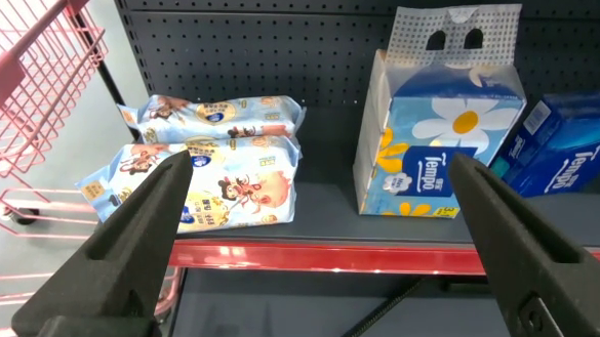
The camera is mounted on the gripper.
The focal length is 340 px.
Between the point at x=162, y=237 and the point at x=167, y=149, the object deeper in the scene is the point at x=167, y=149.
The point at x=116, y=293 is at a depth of 7 cm.
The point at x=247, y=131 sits 45 cm from the camera.
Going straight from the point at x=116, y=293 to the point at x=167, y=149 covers 37 cm.
